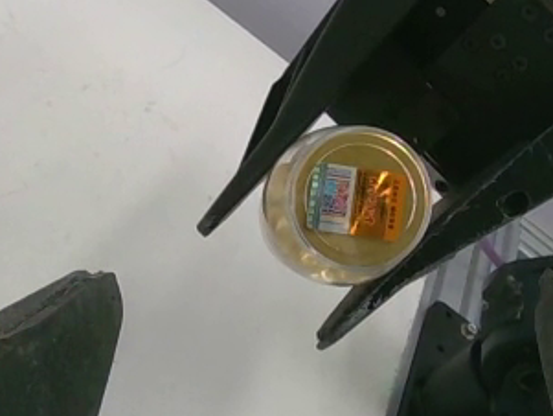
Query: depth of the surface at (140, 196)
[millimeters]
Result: 490
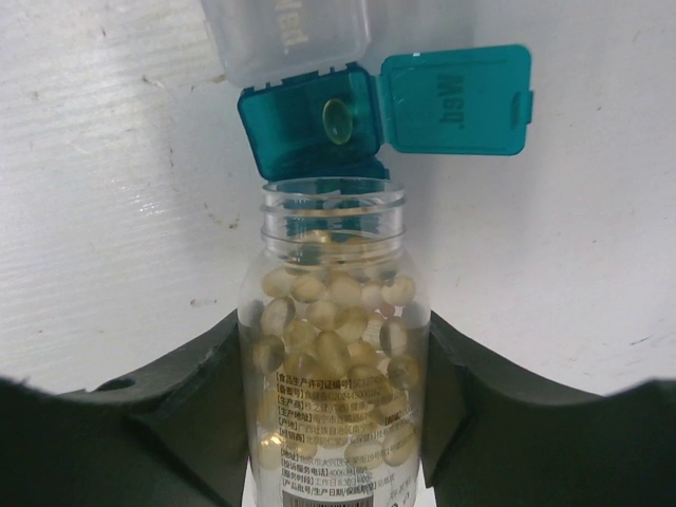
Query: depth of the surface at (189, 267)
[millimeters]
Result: 167
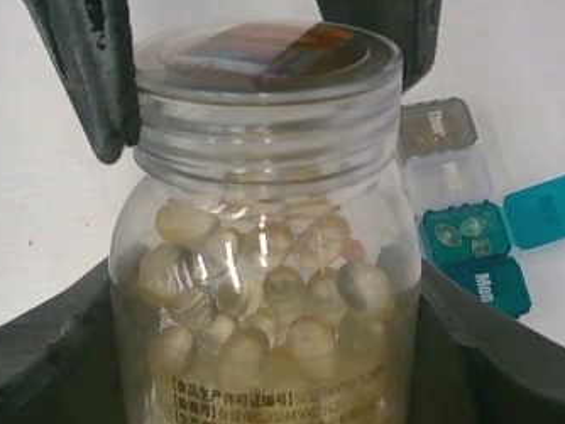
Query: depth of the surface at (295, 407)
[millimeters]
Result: 92
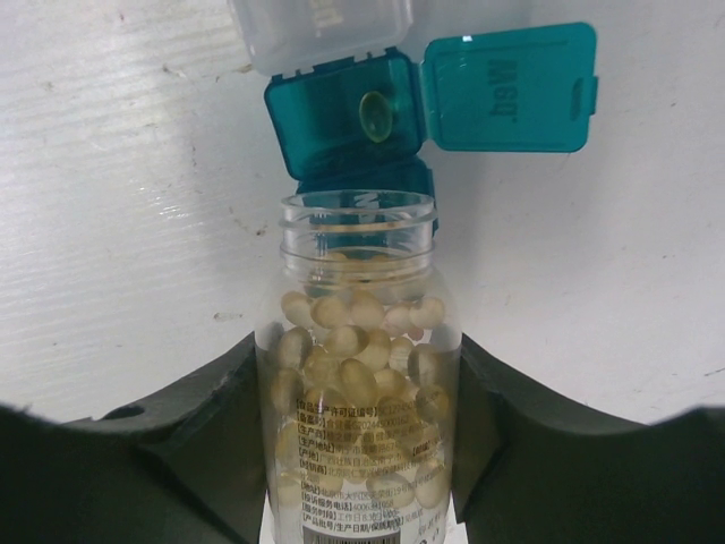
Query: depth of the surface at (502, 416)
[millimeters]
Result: 76
